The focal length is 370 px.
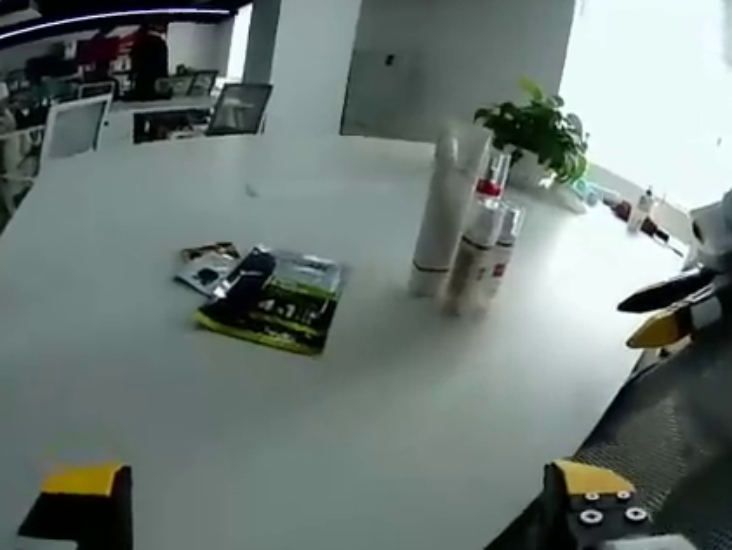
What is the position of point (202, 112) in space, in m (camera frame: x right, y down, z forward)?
(-1.113, -1.159, 2.202)

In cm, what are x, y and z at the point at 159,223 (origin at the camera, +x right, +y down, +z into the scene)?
(-28.6, -7.6, 44.9)

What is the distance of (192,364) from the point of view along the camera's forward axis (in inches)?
9.94

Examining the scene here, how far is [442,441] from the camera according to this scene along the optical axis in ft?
0.77

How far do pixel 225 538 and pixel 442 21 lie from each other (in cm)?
364.0

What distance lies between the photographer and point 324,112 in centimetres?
298.9

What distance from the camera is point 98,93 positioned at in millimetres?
2816

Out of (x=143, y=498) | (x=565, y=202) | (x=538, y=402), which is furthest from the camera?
(x=565, y=202)

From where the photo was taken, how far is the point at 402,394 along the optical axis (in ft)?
0.88

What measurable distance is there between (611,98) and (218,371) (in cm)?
275.9

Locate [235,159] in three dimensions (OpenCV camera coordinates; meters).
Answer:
(-0.298, -0.273, 0.786)

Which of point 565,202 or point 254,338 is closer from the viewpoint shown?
point 254,338

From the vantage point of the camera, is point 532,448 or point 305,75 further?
point 305,75

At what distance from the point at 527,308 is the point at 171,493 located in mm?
410

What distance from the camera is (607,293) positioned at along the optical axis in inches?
20.41

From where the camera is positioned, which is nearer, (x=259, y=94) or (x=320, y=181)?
(x=320, y=181)

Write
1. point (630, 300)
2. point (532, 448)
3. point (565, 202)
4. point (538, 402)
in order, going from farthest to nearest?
point (565, 202) → point (630, 300) → point (538, 402) → point (532, 448)

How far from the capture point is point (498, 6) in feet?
7.48

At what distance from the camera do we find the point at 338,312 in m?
0.34

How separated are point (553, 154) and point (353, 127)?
10.491 feet

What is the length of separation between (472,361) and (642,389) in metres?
0.21

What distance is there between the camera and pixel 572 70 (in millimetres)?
2033
